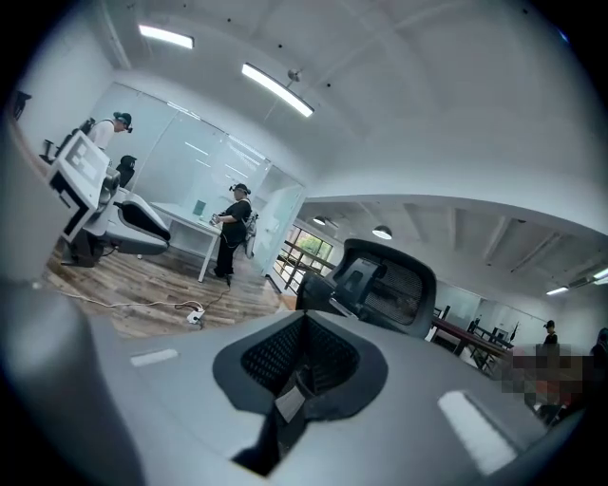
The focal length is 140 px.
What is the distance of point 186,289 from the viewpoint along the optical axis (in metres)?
1.381

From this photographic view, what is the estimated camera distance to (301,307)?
0.522 m

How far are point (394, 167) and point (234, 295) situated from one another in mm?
2883

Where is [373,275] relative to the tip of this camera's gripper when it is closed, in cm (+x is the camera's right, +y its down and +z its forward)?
(15.6, 2.2, 18.5)

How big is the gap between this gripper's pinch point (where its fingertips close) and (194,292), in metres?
1.928

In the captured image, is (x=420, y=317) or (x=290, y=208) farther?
(x=290, y=208)

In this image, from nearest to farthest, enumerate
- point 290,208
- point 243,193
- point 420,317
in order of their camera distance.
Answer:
point 420,317 < point 243,193 < point 290,208

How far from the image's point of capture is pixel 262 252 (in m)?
3.332

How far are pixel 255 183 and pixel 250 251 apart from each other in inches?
56.51

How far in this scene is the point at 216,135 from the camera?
209.4cm

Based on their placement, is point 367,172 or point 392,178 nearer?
point 392,178

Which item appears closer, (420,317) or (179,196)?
(420,317)

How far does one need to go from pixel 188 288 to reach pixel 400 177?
2992 millimetres

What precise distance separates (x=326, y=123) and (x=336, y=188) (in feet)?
4.570

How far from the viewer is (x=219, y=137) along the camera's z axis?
7.017 ft

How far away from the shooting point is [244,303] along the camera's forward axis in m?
1.798

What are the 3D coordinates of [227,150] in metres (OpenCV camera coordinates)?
(-1.486, -1.740, 2.277)

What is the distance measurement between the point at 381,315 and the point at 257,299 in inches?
85.82

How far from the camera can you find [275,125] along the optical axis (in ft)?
8.467

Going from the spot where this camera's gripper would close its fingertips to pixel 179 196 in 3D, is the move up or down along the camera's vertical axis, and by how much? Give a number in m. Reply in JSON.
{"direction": "up", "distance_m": 0.851}

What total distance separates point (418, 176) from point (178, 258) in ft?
11.803

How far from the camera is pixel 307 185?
10.722 ft

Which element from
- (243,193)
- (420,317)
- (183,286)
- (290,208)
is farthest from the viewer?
(290,208)

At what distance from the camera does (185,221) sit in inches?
56.49

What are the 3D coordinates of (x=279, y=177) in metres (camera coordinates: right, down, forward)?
(-0.575, -1.425, 3.041)

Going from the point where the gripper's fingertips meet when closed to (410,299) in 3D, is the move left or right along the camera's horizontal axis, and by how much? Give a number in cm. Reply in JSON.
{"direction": "right", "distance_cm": 24.8}

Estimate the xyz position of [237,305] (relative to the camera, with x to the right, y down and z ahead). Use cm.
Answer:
(-87.5, 82.9, 167.7)
